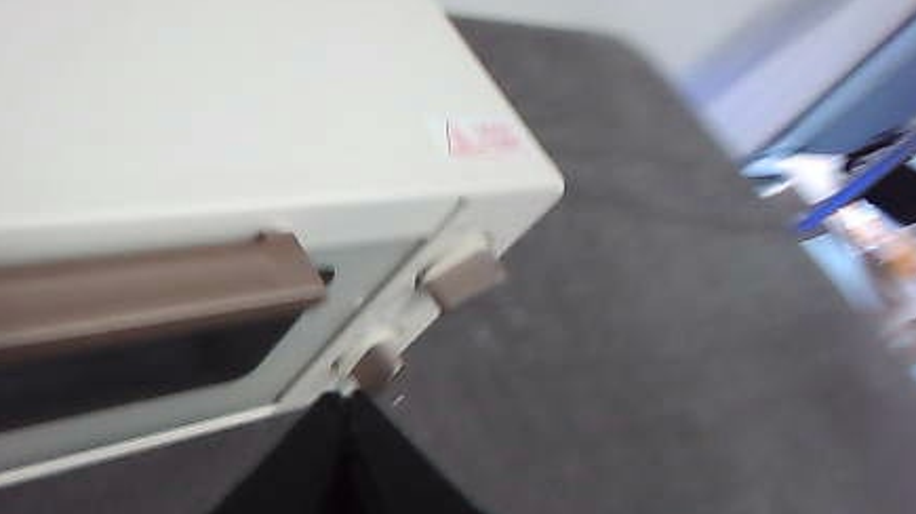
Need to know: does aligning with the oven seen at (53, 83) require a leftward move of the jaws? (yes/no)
yes

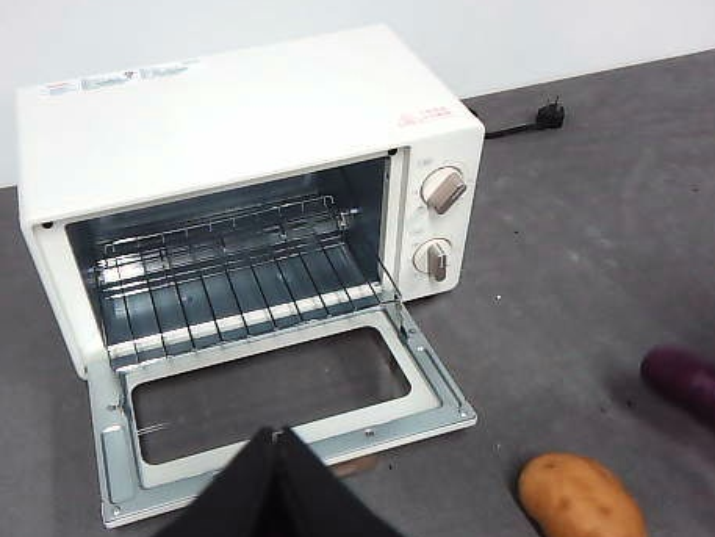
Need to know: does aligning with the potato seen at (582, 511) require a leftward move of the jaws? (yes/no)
no

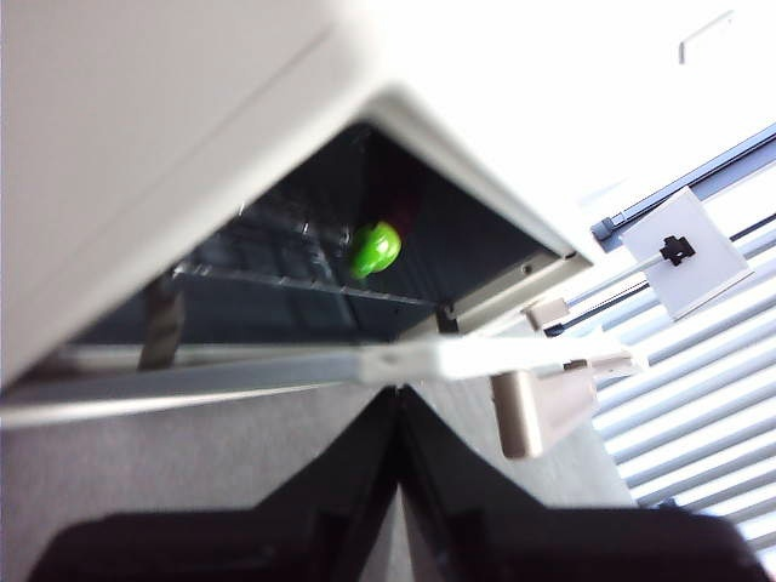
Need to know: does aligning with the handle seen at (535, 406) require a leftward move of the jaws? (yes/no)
no

